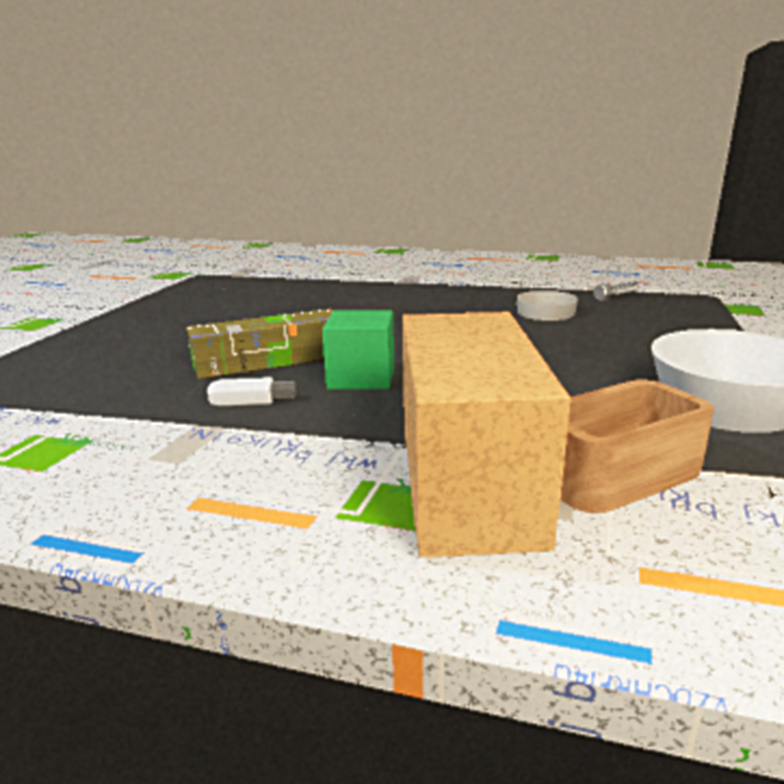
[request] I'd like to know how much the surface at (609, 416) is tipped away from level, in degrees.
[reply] 90
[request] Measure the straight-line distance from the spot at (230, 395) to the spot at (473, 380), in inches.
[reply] 8.3
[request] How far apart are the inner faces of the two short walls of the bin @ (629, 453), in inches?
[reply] 2.8
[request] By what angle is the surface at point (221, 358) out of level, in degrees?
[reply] 90
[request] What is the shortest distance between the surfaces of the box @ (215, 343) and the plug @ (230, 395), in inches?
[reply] 1.6
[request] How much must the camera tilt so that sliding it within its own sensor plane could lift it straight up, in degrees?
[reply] 22
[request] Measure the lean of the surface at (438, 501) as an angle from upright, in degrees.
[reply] 0
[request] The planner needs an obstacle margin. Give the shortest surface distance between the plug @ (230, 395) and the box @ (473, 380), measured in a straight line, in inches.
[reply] 3.5
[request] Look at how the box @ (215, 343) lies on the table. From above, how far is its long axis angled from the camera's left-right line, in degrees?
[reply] 22
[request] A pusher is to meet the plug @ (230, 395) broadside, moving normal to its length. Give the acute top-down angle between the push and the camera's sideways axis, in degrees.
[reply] 88
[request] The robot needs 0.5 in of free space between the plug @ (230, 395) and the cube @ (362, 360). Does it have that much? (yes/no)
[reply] Yes
